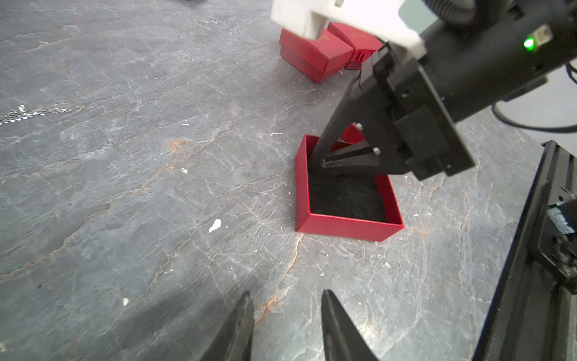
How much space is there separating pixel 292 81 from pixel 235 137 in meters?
0.140

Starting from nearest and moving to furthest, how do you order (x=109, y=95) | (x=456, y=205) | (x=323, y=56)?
1. (x=109, y=95)
2. (x=456, y=205)
3. (x=323, y=56)

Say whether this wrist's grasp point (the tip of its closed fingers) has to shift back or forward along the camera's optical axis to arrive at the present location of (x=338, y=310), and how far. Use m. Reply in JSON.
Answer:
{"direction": "back", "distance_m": 0.017}

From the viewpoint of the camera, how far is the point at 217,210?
16.3cm

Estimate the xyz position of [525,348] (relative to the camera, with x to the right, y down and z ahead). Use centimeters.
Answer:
(20.3, 13.1, 17.0)

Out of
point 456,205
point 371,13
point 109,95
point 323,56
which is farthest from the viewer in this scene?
point 323,56

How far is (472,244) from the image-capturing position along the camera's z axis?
220 millimetres

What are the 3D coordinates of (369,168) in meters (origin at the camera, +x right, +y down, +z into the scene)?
(0.065, -0.010, 0.160)

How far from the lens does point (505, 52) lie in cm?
9.6

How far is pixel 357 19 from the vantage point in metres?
0.113

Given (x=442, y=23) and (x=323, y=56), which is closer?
(x=442, y=23)

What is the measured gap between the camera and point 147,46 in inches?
9.67

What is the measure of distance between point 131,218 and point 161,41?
0.754 ft

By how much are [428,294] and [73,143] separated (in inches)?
12.40

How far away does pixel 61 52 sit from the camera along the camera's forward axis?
0.204 metres

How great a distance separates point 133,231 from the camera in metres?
0.139

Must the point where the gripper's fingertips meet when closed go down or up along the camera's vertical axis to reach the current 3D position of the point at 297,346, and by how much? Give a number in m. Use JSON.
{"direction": "down", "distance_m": 0.048}

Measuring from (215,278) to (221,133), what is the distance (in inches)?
5.06

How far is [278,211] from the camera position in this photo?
17.6 centimetres

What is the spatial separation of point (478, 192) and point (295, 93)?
0.918 ft

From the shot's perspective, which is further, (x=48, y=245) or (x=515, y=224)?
(x=515, y=224)

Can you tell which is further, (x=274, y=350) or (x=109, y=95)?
(x=109, y=95)

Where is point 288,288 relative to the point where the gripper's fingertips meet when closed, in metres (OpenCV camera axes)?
(0.001, 0.022, 0.051)

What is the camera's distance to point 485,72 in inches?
3.98

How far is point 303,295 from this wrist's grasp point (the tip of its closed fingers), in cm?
5.9

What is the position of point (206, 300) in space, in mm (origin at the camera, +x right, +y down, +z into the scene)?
(-52, 71, 130)

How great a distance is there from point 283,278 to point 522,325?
0.223 meters
